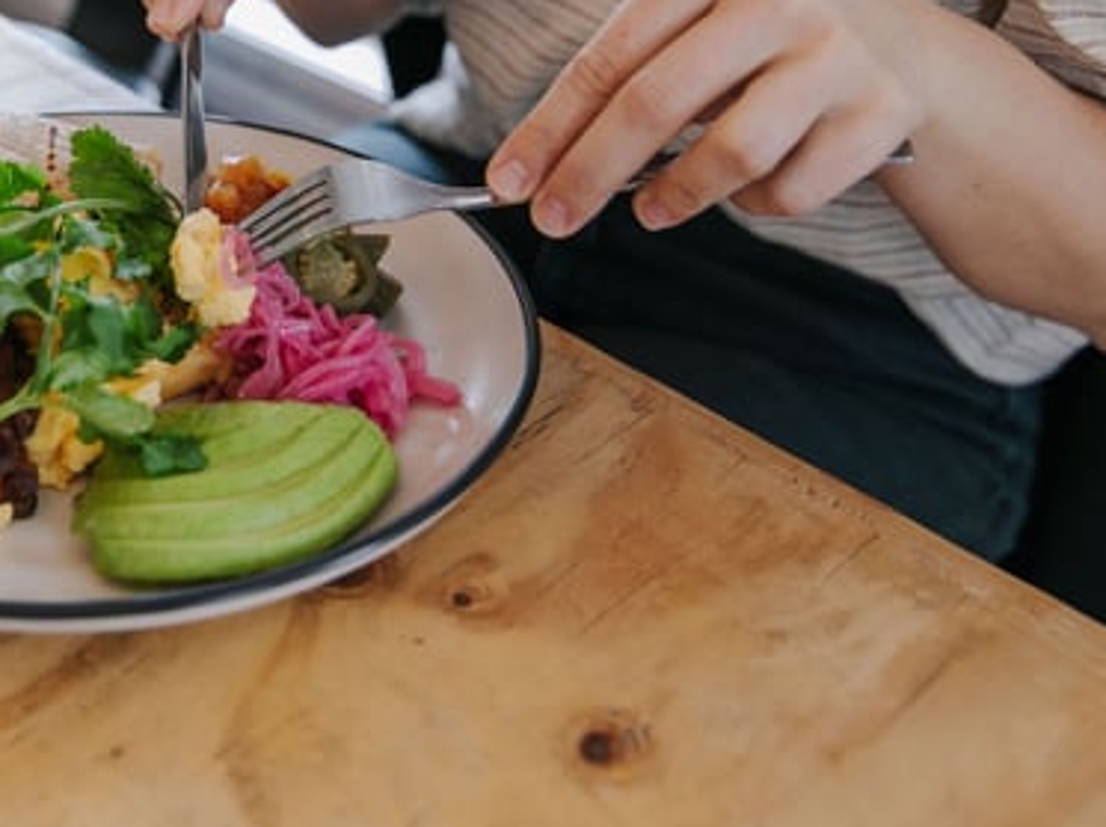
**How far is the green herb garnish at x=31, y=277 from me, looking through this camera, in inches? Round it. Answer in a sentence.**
The camera sees the green herb garnish at x=31, y=277 at a depth of 24 inches.

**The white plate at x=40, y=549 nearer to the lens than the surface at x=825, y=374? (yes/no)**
Yes

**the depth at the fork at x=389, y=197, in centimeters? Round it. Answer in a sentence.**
The fork at x=389, y=197 has a depth from the camera of 67 centimeters.

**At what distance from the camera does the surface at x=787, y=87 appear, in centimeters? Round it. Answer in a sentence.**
In camera coordinates, the surface at x=787, y=87 has a depth of 62 centimeters.

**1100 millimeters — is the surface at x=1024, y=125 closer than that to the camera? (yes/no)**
Yes

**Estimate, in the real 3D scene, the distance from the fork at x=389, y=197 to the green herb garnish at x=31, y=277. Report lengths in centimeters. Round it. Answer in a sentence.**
As the crow flies, the fork at x=389, y=197 to the green herb garnish at x=31, y=277 is 13 centimeters.

